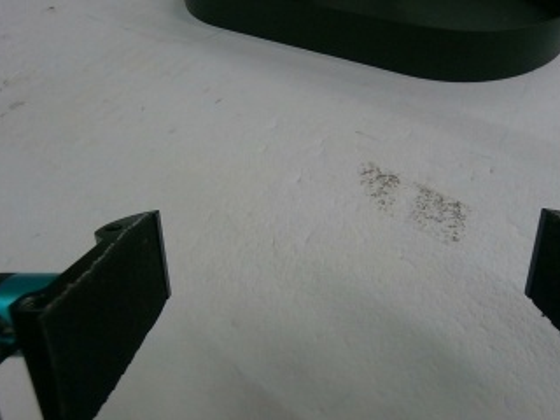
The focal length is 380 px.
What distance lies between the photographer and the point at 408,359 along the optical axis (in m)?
0.119

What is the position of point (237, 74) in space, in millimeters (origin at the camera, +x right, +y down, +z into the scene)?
(-26, -83, 235)

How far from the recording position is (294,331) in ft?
0.425

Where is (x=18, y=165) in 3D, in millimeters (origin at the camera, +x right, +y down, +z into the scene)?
(-133, -23, 202)

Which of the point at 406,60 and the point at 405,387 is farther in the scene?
the point at 406,60

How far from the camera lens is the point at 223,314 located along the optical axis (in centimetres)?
13.7

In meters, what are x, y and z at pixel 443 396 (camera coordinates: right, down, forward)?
(0.050, 0.056, 0.111)

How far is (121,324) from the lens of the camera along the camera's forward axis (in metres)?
0.075

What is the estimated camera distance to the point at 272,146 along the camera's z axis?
19.0 centimetres

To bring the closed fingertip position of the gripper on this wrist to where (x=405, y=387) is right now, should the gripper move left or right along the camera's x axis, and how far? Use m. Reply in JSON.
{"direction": "right", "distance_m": 0.022}

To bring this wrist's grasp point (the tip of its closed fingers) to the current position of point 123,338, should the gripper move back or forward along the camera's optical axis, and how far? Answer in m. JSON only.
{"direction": "back", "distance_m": 0.036}

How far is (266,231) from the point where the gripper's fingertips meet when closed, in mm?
51

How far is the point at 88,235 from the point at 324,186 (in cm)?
10.4

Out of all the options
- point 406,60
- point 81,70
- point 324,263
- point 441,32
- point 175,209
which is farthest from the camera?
point 81,70

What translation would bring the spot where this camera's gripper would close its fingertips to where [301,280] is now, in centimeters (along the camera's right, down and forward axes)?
(-0.8, 1.8, 3.0)

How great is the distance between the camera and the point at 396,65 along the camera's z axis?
8.57 inches

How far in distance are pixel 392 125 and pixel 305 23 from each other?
0.306 ft

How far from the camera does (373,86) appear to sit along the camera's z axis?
21.4 centimetres

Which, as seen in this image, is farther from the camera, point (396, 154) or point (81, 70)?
point (81, 70)

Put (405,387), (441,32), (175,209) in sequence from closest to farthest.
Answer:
1. (405,387)
2. (175,209)
3. (441,32)

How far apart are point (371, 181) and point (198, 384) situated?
0.107 meters

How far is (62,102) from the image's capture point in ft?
0.773

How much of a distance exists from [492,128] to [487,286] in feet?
0.299

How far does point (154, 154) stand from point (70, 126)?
6.1 centimetres

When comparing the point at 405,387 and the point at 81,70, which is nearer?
the point at 405,387

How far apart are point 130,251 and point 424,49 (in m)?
0.190

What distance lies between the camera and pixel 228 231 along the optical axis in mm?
159
